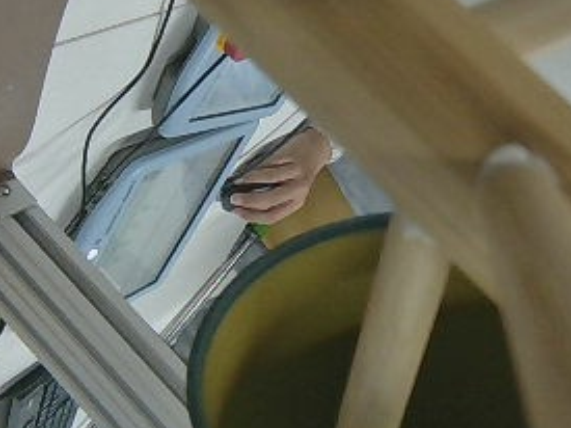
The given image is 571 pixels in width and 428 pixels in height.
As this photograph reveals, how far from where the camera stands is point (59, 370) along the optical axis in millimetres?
556

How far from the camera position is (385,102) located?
0.116 meters

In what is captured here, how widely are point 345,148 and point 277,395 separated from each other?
81 millimetres

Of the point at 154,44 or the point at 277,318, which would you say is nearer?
the point at 277,318

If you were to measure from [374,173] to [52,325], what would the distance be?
0.446 m

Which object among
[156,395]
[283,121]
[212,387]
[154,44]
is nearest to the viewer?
[212,387]

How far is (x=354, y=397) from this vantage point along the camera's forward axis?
5.83 inches

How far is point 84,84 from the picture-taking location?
787 mm

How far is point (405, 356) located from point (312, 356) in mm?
56

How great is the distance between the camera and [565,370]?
0.084 meters

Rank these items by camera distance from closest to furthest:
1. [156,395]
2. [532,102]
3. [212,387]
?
1. [532,102]
2. [212,387]
3. [156,395]

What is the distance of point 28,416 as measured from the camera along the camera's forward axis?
4.144 feet

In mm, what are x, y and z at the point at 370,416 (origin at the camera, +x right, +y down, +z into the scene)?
(13, 31, 147)

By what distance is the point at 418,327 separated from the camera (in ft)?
0.450

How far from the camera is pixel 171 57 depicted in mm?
864

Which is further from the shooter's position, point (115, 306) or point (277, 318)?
point (115, 306)

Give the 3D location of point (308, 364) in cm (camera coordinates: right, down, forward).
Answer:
(0.5, 3.0, 19.4)

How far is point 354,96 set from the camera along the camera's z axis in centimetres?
11.8

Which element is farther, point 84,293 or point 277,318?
point 84,293

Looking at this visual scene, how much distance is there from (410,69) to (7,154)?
46.2 centimetres

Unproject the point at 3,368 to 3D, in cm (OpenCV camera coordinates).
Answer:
(-31.9, 17.5, 112.4)

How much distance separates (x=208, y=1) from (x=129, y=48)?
0.691 m
